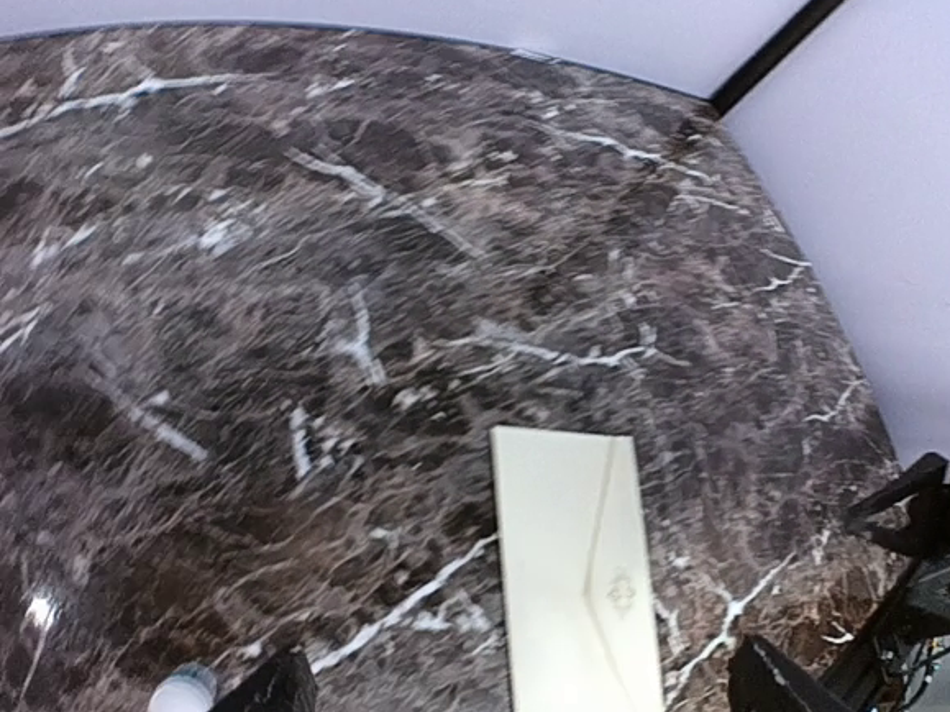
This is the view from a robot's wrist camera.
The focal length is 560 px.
Should a planner that only sees the right half of the picture be able to grasp the small white cap at pixel (181, 702)?
=> No
If I'm facing the camera, should I look to my left or right of the cream envelope at pixel (578, 593) to find the small white cap at pixel (181, 702)?
=> Right
For a time-of-flight sensor at the lens, would the small white cap at pixel (181, 702) or the cream envelope at pixel (578, 593) return its echo earlier? Answer the cream envelope at pixel (578, 593) or the small white cap at pixel (181, 702).
=> The small white cap
